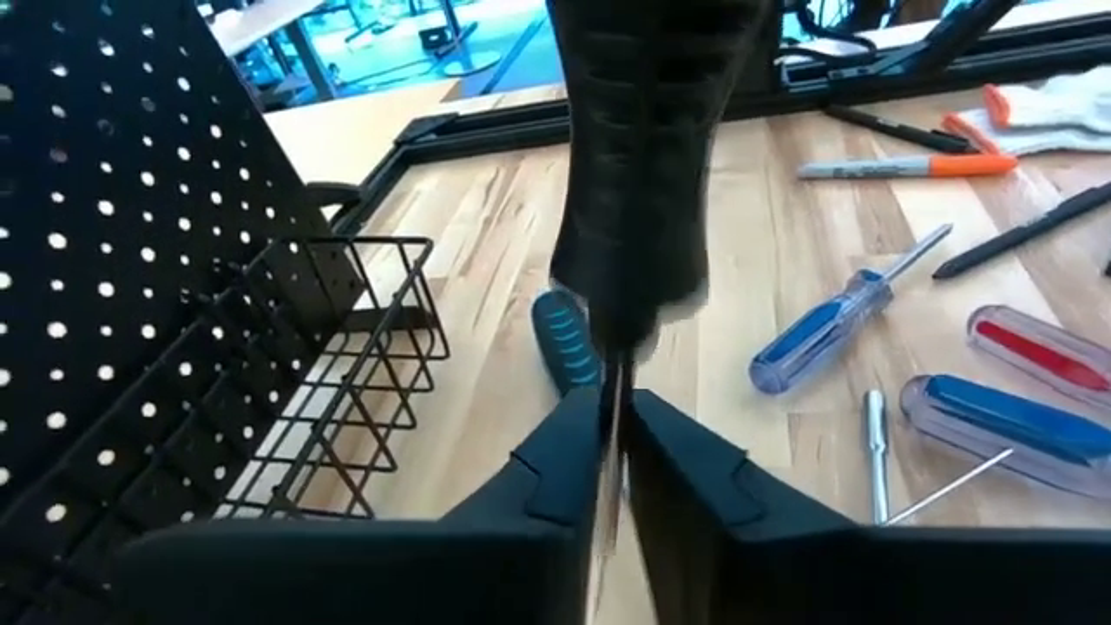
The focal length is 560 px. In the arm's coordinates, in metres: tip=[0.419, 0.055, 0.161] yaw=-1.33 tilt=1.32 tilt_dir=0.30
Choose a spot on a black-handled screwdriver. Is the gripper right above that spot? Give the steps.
Black-handled screwdriver: pixel (634, 157)
Where the gripper would land: (612, 415)
Offset right in the picture ≈ 0.013 m
Offset up in the picture ≈ -0.004 m
Picture right, in the arm's axes = (cos(yaw), sin(yaw)) = (cos(-1.33), sin(-1.33)) = (0.238, -0.971)
Picture up, in the arm's axes = (-sin(yaw), cos(yaw)) = (0.971, 0.238)
Move = offset right · picture right + offset up · picture up = 0.013 · (0.238, -0.971) + (-0.004) · (0.971, 0.238) = (-0.001, -0.014) m
New position = tip + move = (0.419, 0.055) + (-0.001, -0.014) = (0.418, 0.041) m
Length of the move = √((-0.001)² + (-0.014)²) = 0.014 m
Lined up (within 0.02 m)? 0.014 < 0.02, so yes
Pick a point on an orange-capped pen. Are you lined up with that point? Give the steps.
Orange-capped pen: pixel (896, 165)
Where the gripper would land: (612, 415)
Offset right in the picture ≈ 0.208 m
Offset up in the picture ≈ 0.310 m
Picture right, in the arm's axes = (cos(yaw), sin(yaw)) = (cos(-1.33), sin(-1.33)) = (0.238, -0.971)
Picture up, in the arm's axes = (-sin(yaw), cos(yaw)) = (0.971, 0.238)
Move = offset right · picture right + offset up · picture up = 0.208 · (0.238, -0.971) + 0.310 · (0.971, 0.238) = (0.351, -0.128) m
New position = tip + move = (0.419, 0.055) + (0.351, -0.128) = (0.770, -0.073) m
Length of the move = √(0.351² + (-0.128)²) = 0.374 m
Lined up (within 0.02 m)? 0.374 ≥ 0.02, so no
